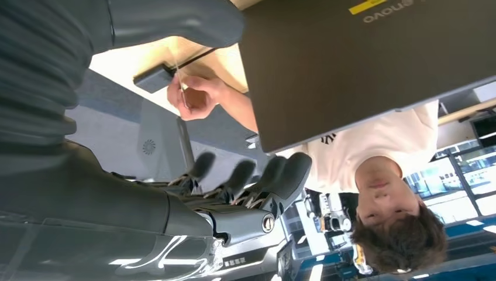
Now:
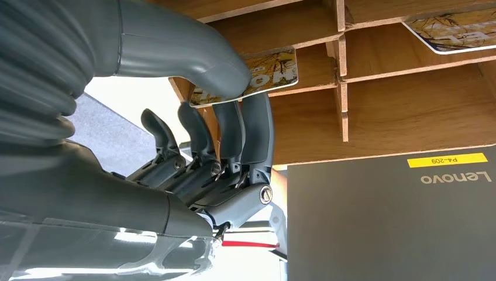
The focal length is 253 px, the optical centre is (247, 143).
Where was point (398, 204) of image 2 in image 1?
[347, 46]
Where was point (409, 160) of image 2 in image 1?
[351, 9]
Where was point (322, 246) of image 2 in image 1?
[288, 103]
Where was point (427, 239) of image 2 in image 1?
[377, 63]
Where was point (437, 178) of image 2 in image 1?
[378, 15]
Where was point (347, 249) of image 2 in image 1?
[310, 96]
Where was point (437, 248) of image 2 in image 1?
[386, 67]
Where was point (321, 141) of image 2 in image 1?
out of view
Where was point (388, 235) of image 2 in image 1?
[343, 73]
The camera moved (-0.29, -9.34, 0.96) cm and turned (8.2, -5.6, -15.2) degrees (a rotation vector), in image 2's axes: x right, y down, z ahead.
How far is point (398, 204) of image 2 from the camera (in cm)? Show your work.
Same point in image 1: (347, 46)
Lens distortion: small
Corrected for the turn = (347, 46) rotated by (-8.2, 5.6, 15.2) degrees = (390, 114)
Shift in y = 114 - 204 = -90 px
Pixels from centre = 114 - 143 = -29 px
Depth = (focal length × move down - pixels from centre × move ahead) / shift = (253 × (-9.34) - (-29) × 0.96) / (-90) = (-2363.02 - (-27.84)) / (-90) = -2335.18 / (-90) = 25.9 cm
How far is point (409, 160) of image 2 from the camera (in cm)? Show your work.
Same point in image 1: (351, 9)
Lens distortion: small
Corrected for the turn = (351, 9) rotated by (-8.2, 5.6, 15.2) degrees = (401, 81)
Shift in y = 81 - 160 = -79 px
Pixels from centre = 81 - 143 = -62 px
Depth = (focal length × move down - pixels from centre × move ahead) / shift = (253 × (-9.34) - (-62) × 0.96) / (-79) = (-2363.02 - (-59.52)) / (-79) = -2303.5 / (-79) = 29.2 cm
